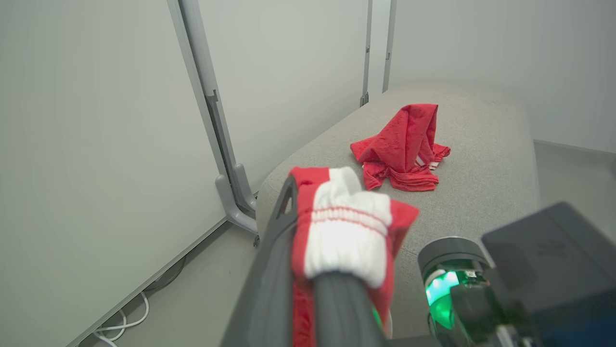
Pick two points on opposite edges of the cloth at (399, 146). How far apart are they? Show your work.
Physical size ≈ 14.0 cm
Endpoints: (391, 119), (412, 191)
Apparent size = √((412 − 391)² + (191 − 119)²) = 75 px
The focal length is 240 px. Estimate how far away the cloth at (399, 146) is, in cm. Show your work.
Distance = focal length × physical size ÷ apparent size = 240 × 14.0 ÷ 75 = 44.8 cm
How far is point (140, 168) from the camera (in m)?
0.557
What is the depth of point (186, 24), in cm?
56.6
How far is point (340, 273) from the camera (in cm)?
6.1
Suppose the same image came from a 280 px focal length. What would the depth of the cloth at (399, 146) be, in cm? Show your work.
Distance = focal length × physical size ÷ apparent size = 280 × 14.0 ÷ 75 = 52.3 cm
